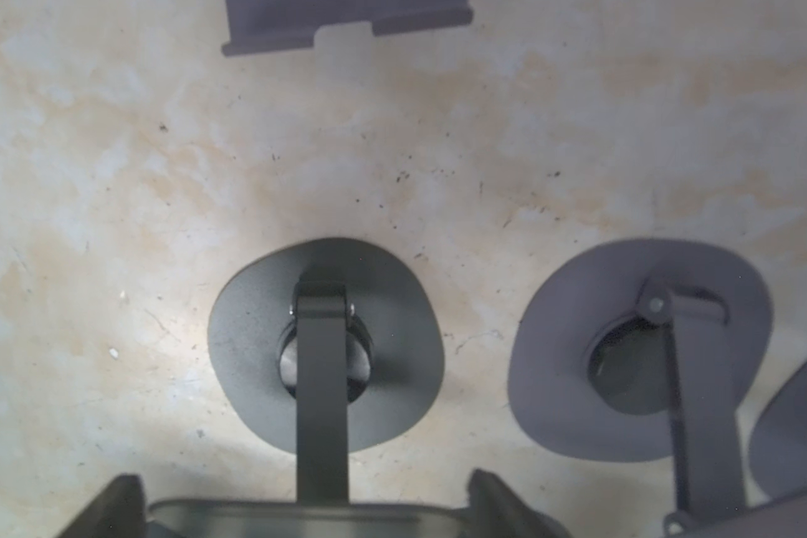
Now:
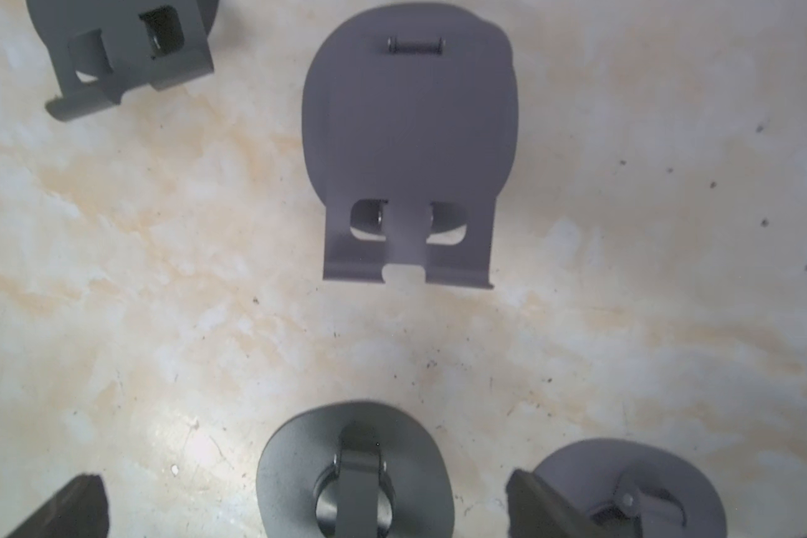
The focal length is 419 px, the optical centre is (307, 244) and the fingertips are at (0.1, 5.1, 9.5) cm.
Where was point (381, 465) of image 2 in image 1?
[348, 308]
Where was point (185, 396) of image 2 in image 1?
[104, 267]
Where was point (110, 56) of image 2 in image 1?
out of view
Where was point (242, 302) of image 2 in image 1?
[145, 133]
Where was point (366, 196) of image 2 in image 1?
out of view
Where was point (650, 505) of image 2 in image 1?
[684, 307]
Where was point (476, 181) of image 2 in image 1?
out of view
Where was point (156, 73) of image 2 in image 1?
out of view
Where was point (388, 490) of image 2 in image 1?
[363, 338]
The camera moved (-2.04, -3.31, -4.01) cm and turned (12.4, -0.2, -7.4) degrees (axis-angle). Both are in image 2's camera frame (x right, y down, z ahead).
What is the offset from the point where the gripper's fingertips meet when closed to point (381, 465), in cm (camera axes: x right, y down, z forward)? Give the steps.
Same point in image 1: (348, 308)
Lens distortion: small, but non-square pixels can throw off triangulation
Estimated depth ≈ 17.0 cm
Right of the camera ≈ 3.0 cm
Down from the camera ≈ 8.3 cm
From the fingertips = (right, down, depth) − fingertips = (3.0, 8.3, 17.0) − (0.1, 5.1, 9.5) = (2.9, 3.2, 7.5) cm
Would closing now pinch that exact spot? no
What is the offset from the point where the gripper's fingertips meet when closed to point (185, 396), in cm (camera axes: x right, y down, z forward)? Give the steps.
Same point in image 1: (104, 267)
Lens distortion: small
Without the rotation = (104, 267) rotated by (-12.4, 0.2, 7.4) degrees = (93, 333)
Disparity in x = 93 − 185 = -92 px
Pixels from centre = 93 − 307 = -214 px
Depth = (focal length × move right − pixels from centre × move ahead) / disparity = (419 × (-2.04) − (-214) × (-4.01)) / (-92) = (-854.76 − 858.14) / (-92) = -1712.9 / (-92) = 18.6 cm
Right of the camera ≈ -5.4 cm
Down from the camera ≈ 6.3 cm
From the fingertips = (right, down, depth) − fingertips = (-5.4, 6.3, 18.6) − (0.1, 5.1, 9.5) = (-5.5, 1.2, 9.1) cm
Would closing now pinch that exact spot? no
